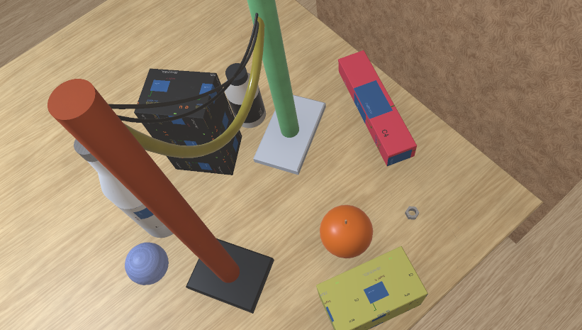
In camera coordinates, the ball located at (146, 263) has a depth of 0.624 m.
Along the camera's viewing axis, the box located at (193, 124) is 0.602 m out.
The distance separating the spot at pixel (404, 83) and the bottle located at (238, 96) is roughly 0.702 m.
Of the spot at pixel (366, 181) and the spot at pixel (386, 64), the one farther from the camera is the spot at pixel (386, 64).
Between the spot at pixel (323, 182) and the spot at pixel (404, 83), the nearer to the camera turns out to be the spot at pixel (323, 182).
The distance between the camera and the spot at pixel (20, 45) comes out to 1.899 m.
